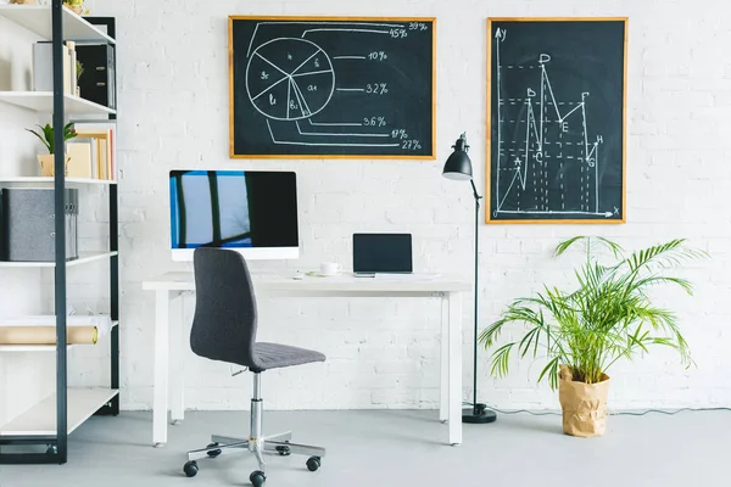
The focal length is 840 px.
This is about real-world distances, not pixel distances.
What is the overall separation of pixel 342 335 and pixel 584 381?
1.20 m

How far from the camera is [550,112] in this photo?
420 cm

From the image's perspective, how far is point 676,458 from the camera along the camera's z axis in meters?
3.43

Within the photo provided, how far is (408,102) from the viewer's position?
4.18m

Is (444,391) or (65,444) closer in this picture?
(65,444)

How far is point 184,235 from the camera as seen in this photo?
377 centimetres

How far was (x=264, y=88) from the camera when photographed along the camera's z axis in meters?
4.14

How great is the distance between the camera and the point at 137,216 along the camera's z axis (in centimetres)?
418

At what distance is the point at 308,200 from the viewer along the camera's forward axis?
13.8 feet

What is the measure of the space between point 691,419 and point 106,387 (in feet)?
9.44

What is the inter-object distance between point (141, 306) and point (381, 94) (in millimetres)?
1598

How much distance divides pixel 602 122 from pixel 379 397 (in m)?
1.77

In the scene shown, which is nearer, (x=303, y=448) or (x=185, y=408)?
(x=303, y=448)

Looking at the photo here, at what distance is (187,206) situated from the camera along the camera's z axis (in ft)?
12.3

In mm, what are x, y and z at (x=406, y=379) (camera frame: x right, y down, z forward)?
(206, 687, 4254)

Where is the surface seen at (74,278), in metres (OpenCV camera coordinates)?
(-1.45, 0.17, 4.19)

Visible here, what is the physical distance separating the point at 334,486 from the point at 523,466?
78 cm

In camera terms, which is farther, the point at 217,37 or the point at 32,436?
the point at 217,37

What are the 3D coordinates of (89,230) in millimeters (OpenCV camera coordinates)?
(-1367, -63, 4168)

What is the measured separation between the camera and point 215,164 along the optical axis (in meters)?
4.18

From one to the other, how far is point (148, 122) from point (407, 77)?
1.30m
